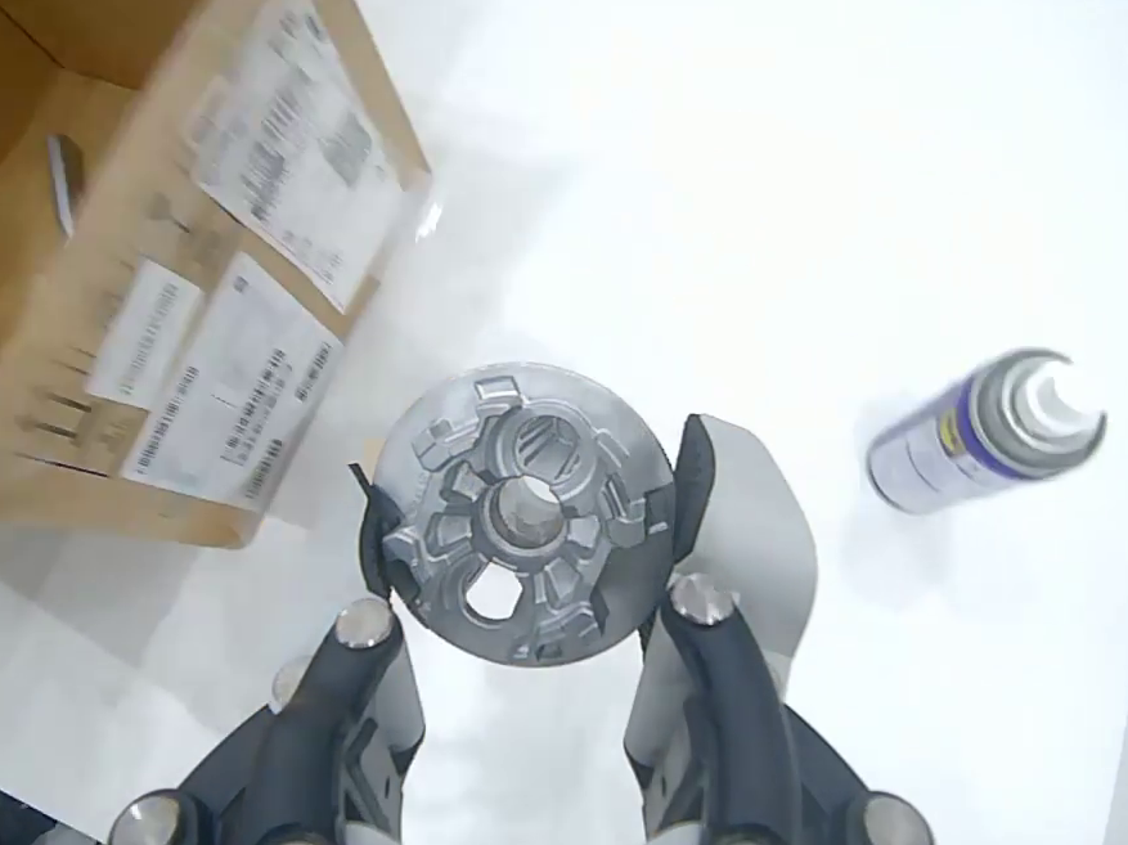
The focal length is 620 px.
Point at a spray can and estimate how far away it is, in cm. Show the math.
Position in the image: (974, 435)
Opposite edges: (955, 384), (1007, 489)
Span in the image = √((1007 - 955)² + (489 - 384)²) = 117 px
True span ≈ 3.9 cm
Depth = focal length × true span / span in the image = 620 × 3.9 / 117 = 20.7 cm
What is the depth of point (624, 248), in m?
0.330
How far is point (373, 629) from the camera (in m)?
0.091
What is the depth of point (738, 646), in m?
0.082
